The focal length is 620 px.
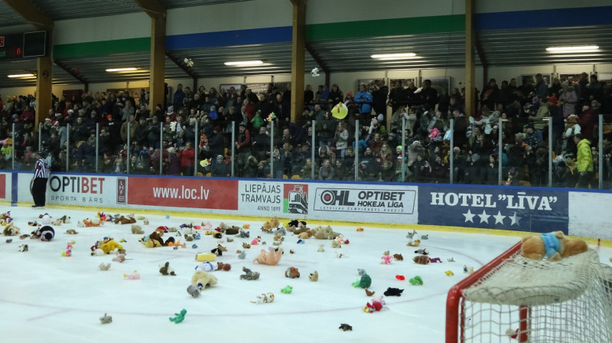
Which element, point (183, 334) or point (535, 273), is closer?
point (535, 273)

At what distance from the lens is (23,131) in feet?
59.6

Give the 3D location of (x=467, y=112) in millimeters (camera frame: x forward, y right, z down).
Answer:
(15914, 4125, -1499)

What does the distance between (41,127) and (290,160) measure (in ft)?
26.6

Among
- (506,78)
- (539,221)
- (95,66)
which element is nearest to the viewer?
(539,221)

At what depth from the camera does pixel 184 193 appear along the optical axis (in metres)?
15.8

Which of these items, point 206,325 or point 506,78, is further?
point 506,78

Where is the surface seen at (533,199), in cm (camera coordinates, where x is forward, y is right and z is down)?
(1175, 430, 53)

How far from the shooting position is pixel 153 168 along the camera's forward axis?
16078 millimetres

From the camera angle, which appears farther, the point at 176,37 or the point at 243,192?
the point at 176,37

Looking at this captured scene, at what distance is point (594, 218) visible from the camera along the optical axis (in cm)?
1105

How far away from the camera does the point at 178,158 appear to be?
15602 mm

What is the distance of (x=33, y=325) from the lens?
4.55m

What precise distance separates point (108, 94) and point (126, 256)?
14391mm

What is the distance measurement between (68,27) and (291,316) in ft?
65.5

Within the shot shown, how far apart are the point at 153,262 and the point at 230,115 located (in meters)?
9.33

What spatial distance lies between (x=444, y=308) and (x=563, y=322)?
87.9 inches

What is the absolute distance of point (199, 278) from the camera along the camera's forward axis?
5.98m

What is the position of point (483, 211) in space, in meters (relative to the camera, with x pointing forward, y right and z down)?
(12.23, 3.50, 0.79)

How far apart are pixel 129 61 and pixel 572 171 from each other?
1641 centimetres

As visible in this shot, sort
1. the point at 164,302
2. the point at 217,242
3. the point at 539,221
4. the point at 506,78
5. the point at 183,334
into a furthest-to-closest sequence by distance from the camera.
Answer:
the point at 506,78 > the point at 539,221 > the point at 217,242 > the point at 164,302 > the point at 183,334

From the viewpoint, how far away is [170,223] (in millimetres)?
13469

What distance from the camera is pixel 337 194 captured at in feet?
45.3
